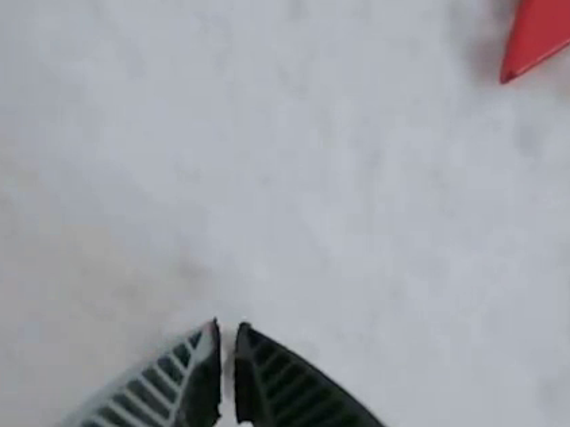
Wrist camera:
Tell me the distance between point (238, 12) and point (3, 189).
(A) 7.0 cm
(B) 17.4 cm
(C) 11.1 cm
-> (A) 7.0 cm
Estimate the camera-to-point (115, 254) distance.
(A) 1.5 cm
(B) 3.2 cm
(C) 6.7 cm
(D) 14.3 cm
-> (D) 14.3 cm
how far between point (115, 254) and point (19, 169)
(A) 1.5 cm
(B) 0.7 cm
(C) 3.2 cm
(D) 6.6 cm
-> (C) 3.2 cm
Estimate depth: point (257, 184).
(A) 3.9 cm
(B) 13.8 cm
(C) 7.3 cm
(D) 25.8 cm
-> (B) 13.8 cm
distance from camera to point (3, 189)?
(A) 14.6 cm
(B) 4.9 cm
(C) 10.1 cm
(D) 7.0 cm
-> (A) 14.6 cm
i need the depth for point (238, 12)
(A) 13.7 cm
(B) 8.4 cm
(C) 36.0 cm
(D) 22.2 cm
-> (A) 13.7 cm
